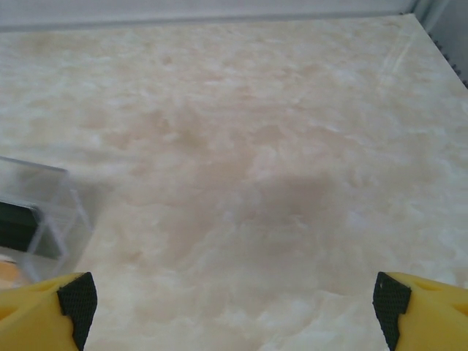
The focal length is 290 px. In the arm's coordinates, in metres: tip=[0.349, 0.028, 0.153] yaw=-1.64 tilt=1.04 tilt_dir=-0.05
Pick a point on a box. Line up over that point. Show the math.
Box: at (44, 220)
Where the gripper would land: (240, 332)
Error right in the picture ≈ -0.136 m
Error up in the picture ≈ 0.065 m
Picture right, in the arm's axes = (cos(yaw), sin(yaw)) = (cos(-1.64), sin(-1.64)) = (-0.069, -0.998)
Picture up, in the arm's axes = (-sin(yaw), cos(yaw)) = (0.998, -0.069)
Move = error right * picture right + error up * picture up = -0.136 * (-0.069, -0.998) + 0.065 * (0.998, -0.069) = (0.074, 0.131) m
Target = tip + move = (0.349, 0.028) + (0.074, 0.131) = (0.423, 0.159) m
Distance to move = sqrt(0.074^2 + 0.131^2) = 0.150 m
Already lined up (within 0.02 m)? 0.150 >= 0.02, so no
